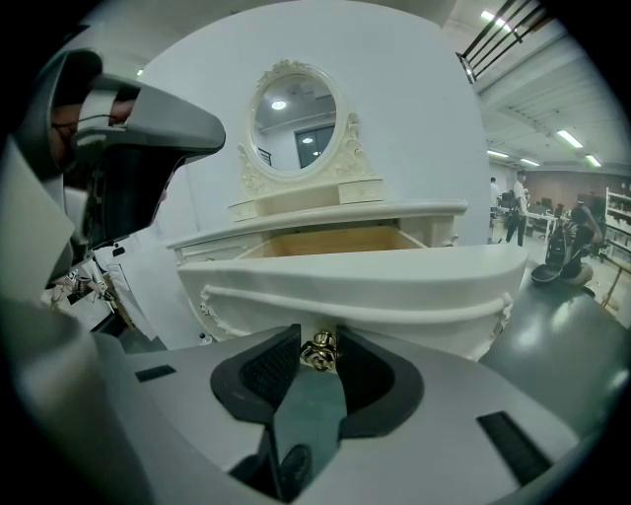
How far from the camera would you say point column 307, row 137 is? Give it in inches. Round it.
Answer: Approximately 24 in
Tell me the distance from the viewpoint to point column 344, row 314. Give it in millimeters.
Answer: Approximately 96 mm
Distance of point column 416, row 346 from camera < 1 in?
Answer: No
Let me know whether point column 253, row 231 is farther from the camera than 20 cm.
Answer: Yes
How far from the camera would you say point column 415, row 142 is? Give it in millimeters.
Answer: Approximately 495 mm
